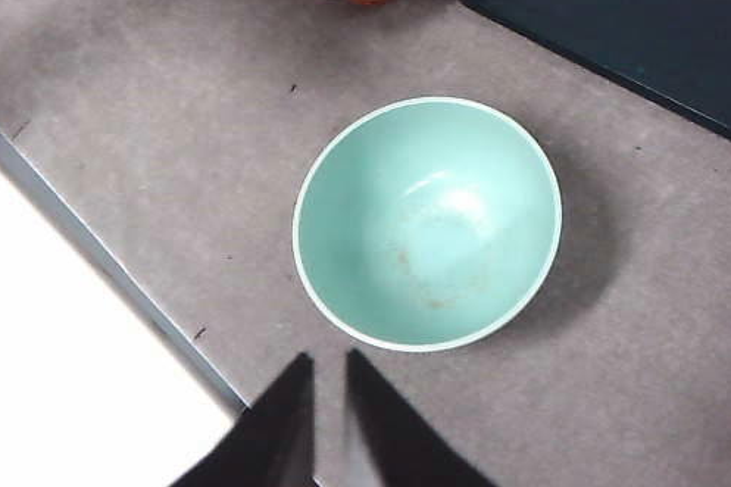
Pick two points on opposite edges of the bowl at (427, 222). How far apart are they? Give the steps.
Actual size ≈ 12.1 cm
Edges: (293, 224), (561, 224)
Apparent size = 561 - 293 = 268 px
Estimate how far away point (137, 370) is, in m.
0.378
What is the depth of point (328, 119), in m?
0.393
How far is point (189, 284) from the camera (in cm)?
38.6
